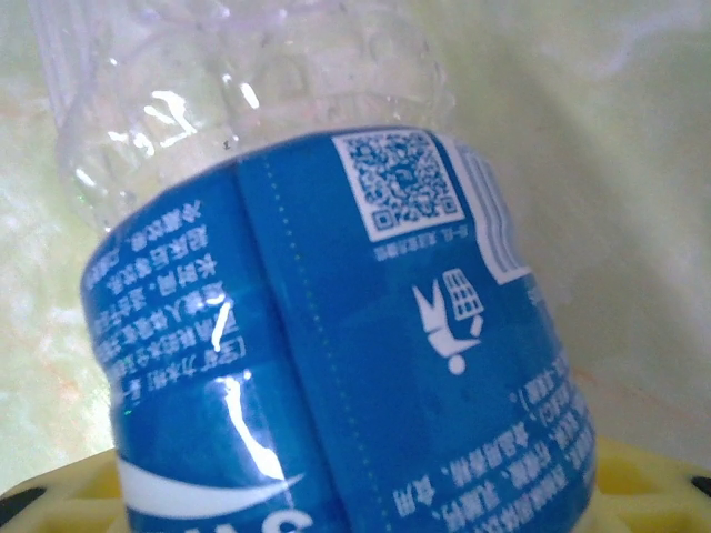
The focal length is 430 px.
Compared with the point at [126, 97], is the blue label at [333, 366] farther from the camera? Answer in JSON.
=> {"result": false}
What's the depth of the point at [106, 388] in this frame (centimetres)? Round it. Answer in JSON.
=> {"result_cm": 11}
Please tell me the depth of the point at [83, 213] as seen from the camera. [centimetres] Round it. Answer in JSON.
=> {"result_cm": 12}
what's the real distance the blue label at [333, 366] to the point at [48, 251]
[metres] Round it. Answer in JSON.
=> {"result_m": 0.11}
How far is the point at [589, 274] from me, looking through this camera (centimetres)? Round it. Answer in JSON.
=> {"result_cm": 10}
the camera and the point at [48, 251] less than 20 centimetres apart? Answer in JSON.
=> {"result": true}
